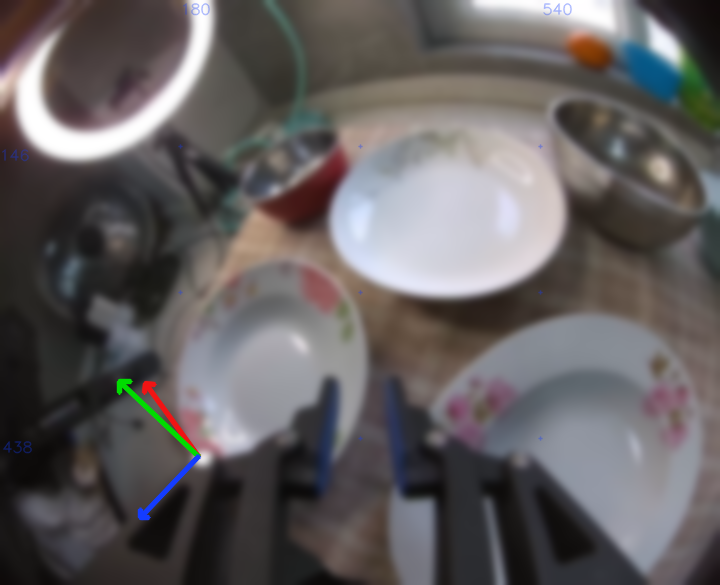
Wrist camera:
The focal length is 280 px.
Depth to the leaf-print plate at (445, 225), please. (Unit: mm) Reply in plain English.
The range from the camera to the leaf-print plate at (445, 225) is 201mm.
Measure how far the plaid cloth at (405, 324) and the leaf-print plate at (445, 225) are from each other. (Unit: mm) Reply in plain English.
The distance from the plaid cloth at (405, 324) to the leaf-print plate at (445, 225) is 84mm.
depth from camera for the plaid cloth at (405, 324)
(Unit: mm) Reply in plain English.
Looking through the camera, the plaid cloth at (405, 324) is about 186mm away.
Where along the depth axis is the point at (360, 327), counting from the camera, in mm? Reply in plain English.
From where the picture was taken, the point at (360, 327) is about 157mm away.
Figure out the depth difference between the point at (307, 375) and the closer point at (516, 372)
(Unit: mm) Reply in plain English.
The point at (307, 375) is more remote from the camera than the point at (516, 372) by 72mm.
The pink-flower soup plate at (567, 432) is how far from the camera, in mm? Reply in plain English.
The pink-flower soup plate at (567, 432) sits 111mm from the camera.
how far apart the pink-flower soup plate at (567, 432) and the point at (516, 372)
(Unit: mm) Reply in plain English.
Taking depth into account, the pink-flower soup plate at (567, 432) and the point at (516, 372) are 50mm apart.
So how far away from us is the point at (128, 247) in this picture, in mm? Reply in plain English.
The image puts the point at (128, 247) at a depth of 407mm.
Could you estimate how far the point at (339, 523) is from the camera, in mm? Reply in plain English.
In camera coordinates, the point at (339, 523) has a depth of 146mm.
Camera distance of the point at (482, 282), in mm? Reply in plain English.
The depth of the point at (482, 282) is 155mm.
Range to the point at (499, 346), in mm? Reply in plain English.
Along the camera's viewing axis, the point at (499, 346) is 131mm out.
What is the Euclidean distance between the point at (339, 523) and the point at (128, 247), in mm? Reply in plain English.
The 3D distance between the point at (339, 523) and the point at (128, 247) comes to 596mm.
